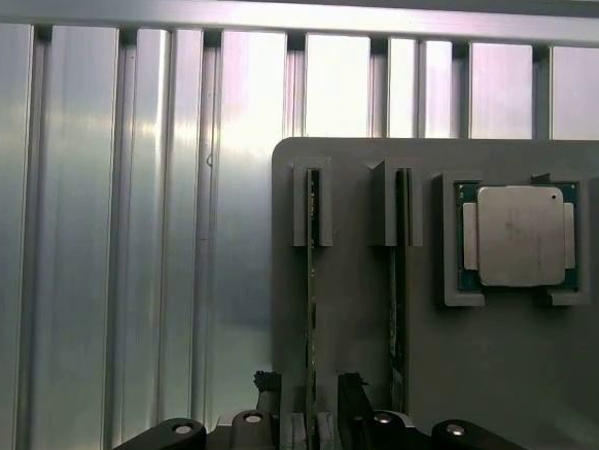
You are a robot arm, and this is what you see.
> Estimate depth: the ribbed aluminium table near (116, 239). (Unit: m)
Around 0.186m.
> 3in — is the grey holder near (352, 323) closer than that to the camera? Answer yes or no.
No.
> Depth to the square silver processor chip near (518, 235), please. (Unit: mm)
Around 173mm.
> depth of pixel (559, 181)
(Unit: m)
Around 0.178m.
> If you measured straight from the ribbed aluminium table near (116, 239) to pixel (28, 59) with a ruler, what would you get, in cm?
Around 9.4cm.
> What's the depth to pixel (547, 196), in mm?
Around 175mm.
